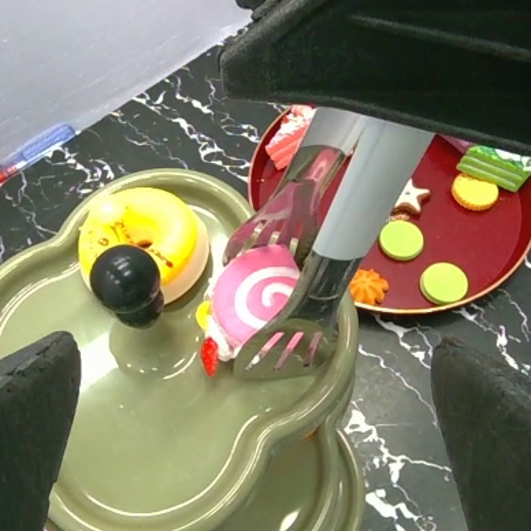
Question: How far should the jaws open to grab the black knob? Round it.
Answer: About 3 cm.

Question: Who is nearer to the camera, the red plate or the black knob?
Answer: The black knob.

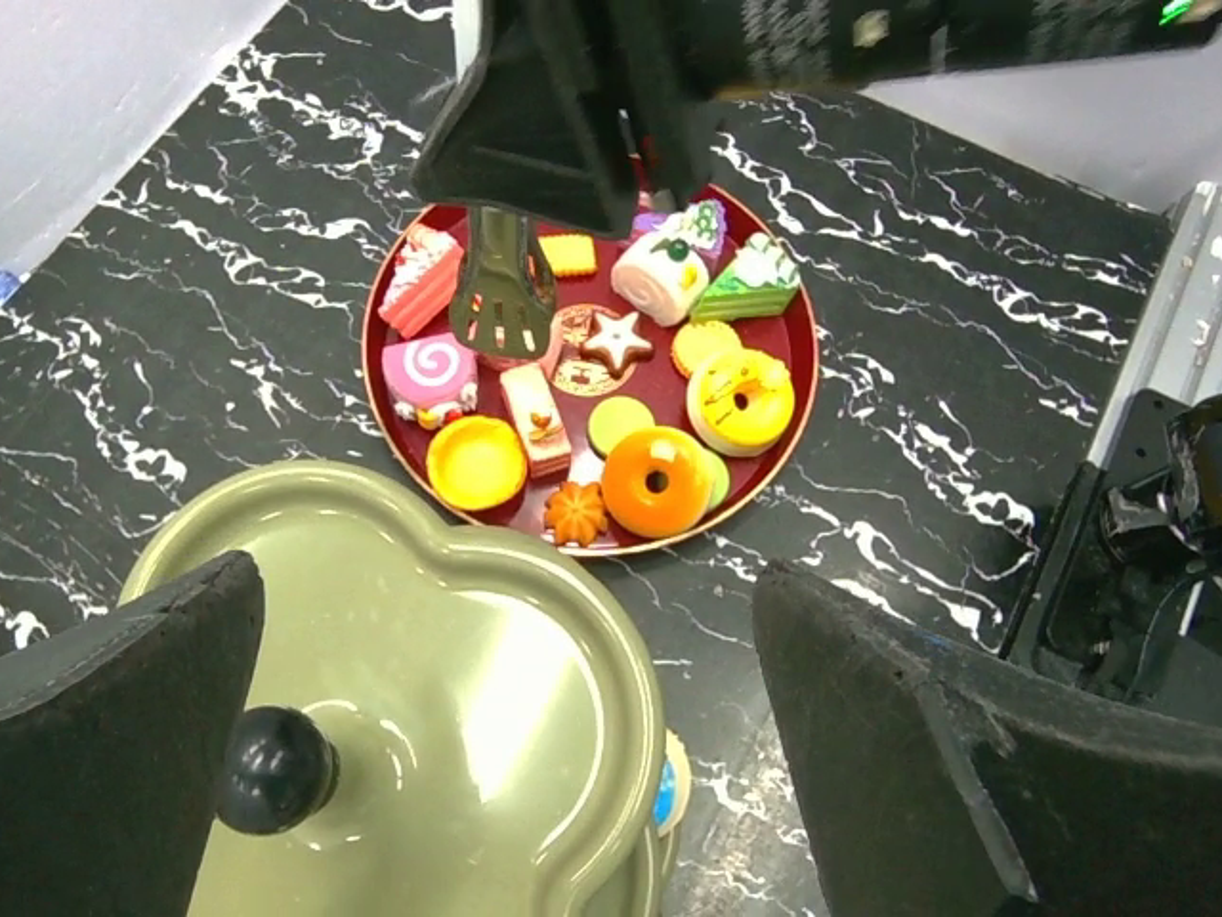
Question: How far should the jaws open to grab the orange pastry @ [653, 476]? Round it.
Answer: About 7 cm.

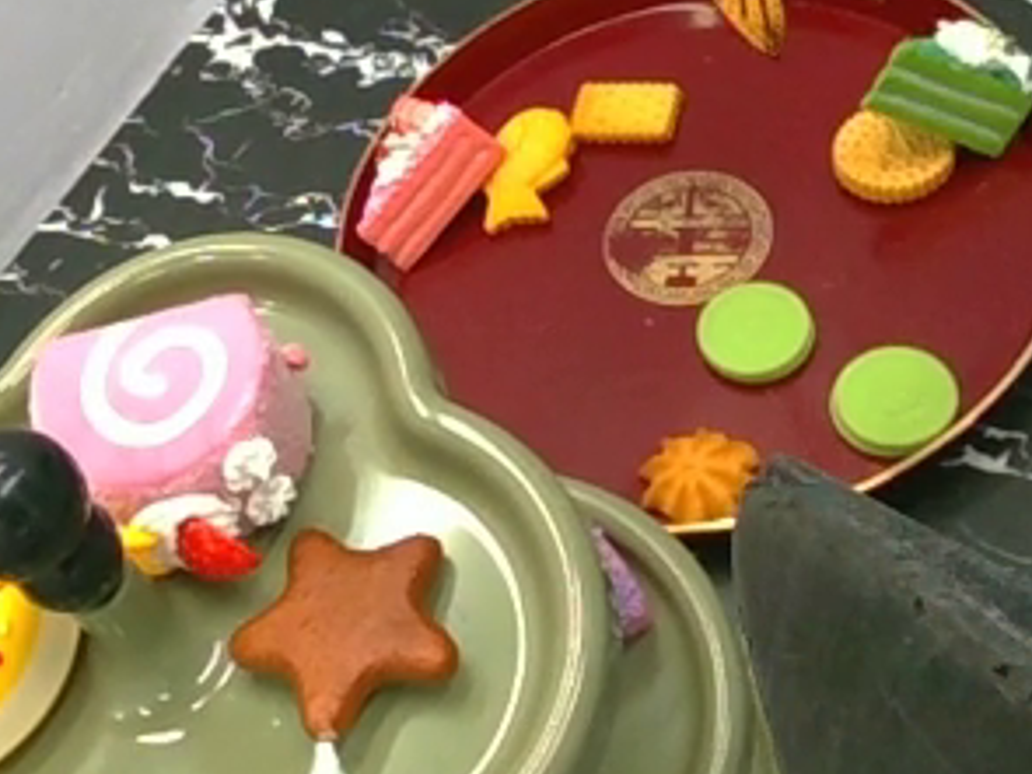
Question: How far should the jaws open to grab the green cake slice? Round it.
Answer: About 6 cm.

